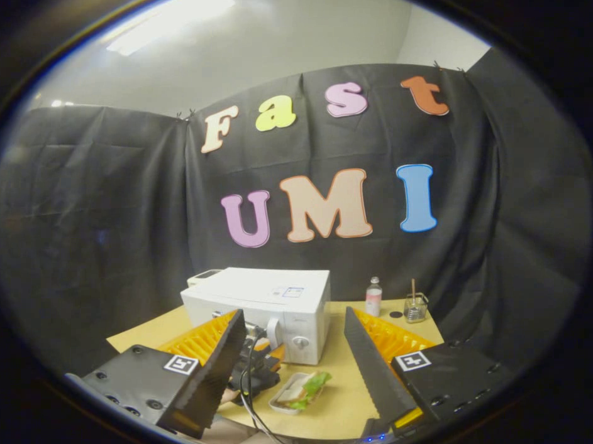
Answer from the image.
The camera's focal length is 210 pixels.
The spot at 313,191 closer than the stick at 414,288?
no
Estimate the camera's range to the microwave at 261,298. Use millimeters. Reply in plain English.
The range from the camera to the microwave at 261,298 is 480 mm.
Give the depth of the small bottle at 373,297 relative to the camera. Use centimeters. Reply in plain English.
In this image, the depth of the small bottle at 373,297 is roughly 65.9 cm.
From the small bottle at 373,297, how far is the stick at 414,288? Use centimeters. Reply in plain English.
The stick at 414,288 lies at a distance from the small bottle at 373,297 of about 16.5 cm.
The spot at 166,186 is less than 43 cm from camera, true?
no
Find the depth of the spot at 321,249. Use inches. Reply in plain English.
From the viewpoint of this photo, the spot at 321,249 is 33.4 in away.
